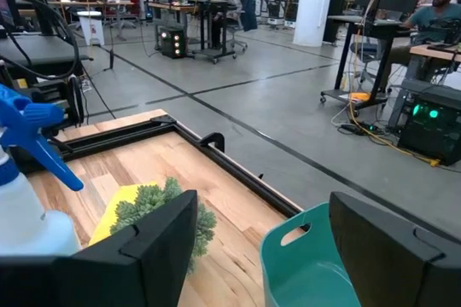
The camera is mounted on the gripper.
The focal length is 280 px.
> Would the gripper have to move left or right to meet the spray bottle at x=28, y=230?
That's left.
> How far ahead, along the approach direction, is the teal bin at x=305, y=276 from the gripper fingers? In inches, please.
Approx. 9.7 inches.
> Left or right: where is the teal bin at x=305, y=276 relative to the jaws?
For the teal bin at x=305, y=276, it's right.
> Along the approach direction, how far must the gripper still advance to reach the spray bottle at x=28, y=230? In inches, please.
Around 5.1 inches forward.
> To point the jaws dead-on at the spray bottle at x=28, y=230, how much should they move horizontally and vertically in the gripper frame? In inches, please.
Go 8.4 inches left and 4.2 inches down.
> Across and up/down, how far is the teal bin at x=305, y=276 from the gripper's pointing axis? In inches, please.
Move the gripper 3.7 inches right and 11.0 inches down.
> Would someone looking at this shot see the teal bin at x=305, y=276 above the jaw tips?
No.
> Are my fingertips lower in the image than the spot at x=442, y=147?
Yes.
